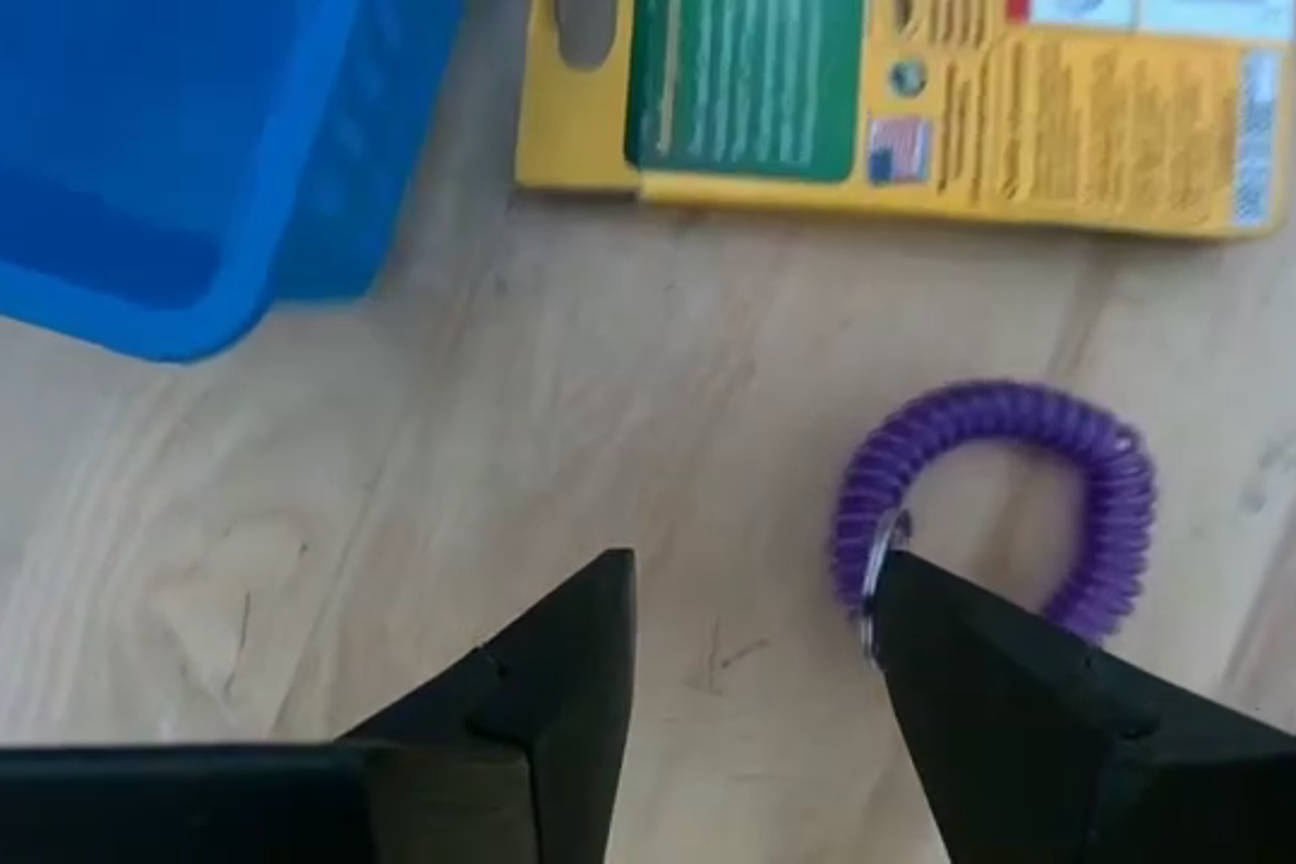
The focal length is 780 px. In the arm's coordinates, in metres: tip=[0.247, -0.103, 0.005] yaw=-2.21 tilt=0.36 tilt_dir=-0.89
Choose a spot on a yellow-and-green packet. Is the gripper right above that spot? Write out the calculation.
Yellow-and-green packet: at (896, 109)
Spot straight below the gripper: (741, 560)
Error right in the picture ~ 0.021 m
Error up in the picture ~ 0.067 m
Picture right, in the arm's axes = (cos(yaw), sin(yaw)) = (cos(-2.21), sin(-2.21)) = (-0.597, -0.803)
Picture up, in the arm's axes = (-sin(yaw), cos(yaw)) = (0.803, -0.597)
Move = error right * picture right + error up * picture up = 0.021 * (-0.597, -0.803) + 0.067 * (0.803, -0.597) = (0.041, -0.057) m
Goal = tip + move = (0.247, -0.103) + (0.041, -0.057) = (0.288, -0.160) m
Distance to move = sqrt(0.041**2 + (-0.057)**2) = 0.070 m
Lined up (within 0.02 m)? 0.070 >= 0.02, so no
